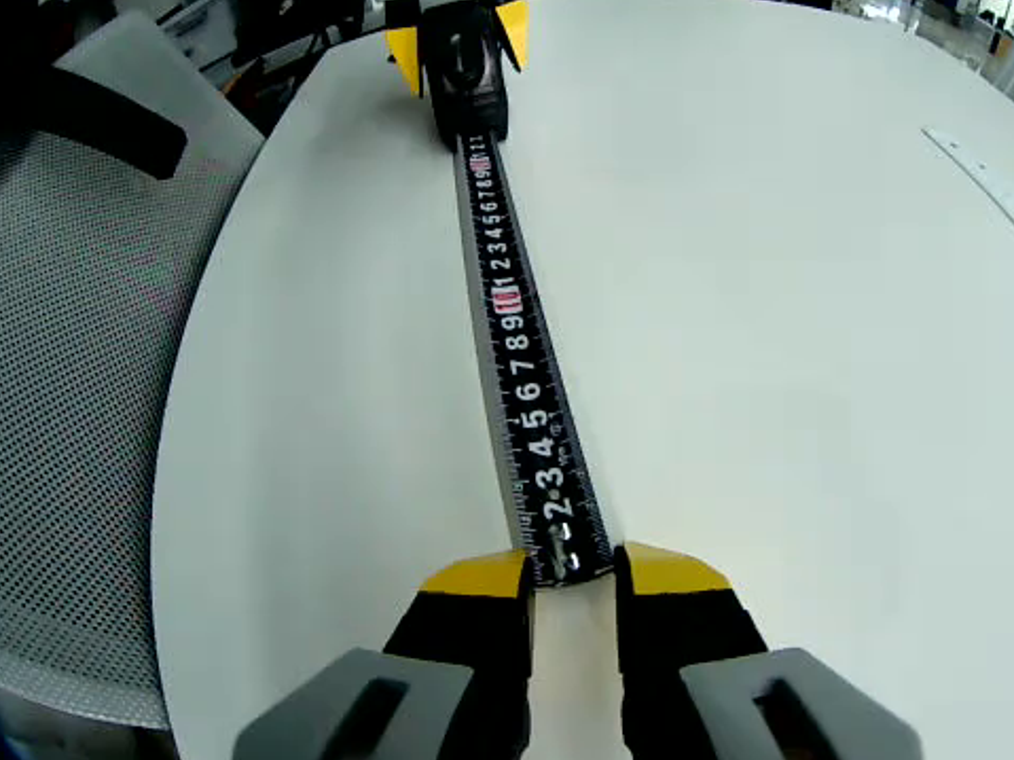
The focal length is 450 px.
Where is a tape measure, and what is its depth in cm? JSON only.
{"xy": [542, 471], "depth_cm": 13.4}
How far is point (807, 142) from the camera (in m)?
0.254
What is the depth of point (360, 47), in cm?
43.5
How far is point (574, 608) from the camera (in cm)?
11.8
